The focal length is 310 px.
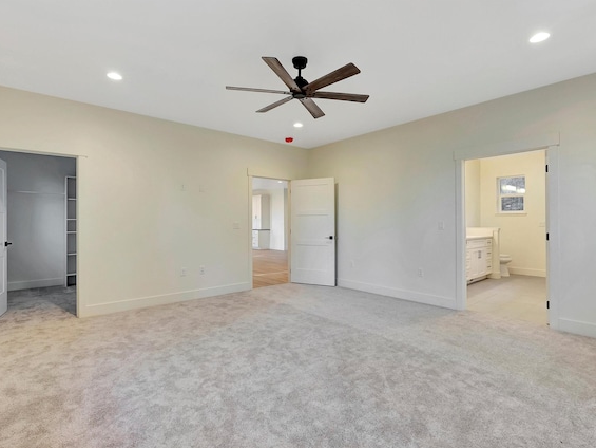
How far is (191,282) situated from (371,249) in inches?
117

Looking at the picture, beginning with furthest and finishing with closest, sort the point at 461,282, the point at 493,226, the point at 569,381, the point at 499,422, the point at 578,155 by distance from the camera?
the point at 493,226 → the point at 461,282 → the point at 578,155 → the point at 569,381 → the point at 499,422

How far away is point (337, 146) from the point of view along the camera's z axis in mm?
5812

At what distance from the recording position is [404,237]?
15.5 feet

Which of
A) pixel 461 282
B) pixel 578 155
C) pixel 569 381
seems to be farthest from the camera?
pixel 461 282

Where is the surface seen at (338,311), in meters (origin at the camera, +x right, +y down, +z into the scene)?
(0.54, 1.16, 4.11)

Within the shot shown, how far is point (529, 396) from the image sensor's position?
207 cm

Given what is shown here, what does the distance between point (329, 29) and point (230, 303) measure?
3.62m

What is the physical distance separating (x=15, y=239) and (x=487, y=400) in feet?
23.6

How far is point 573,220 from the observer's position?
10.7 feet

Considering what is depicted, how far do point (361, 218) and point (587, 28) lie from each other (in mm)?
3521

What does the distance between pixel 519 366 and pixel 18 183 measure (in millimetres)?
7658

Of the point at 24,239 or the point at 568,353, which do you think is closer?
the point at 568,353

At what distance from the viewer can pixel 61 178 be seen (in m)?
5.90

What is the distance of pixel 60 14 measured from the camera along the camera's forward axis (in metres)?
2.25

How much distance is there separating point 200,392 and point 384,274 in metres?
3.56

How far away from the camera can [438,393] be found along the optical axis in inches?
83.2

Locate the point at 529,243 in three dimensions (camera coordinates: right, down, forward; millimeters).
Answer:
(5010, 425, 6626)

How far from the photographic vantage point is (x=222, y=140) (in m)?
5.11

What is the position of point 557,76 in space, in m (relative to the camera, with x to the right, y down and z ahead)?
(2.70, -1.53, 3.18)

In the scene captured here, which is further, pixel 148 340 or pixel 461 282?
pixel 461 282

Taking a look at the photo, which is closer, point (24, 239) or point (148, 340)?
point (148, 340)

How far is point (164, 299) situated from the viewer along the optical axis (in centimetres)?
450
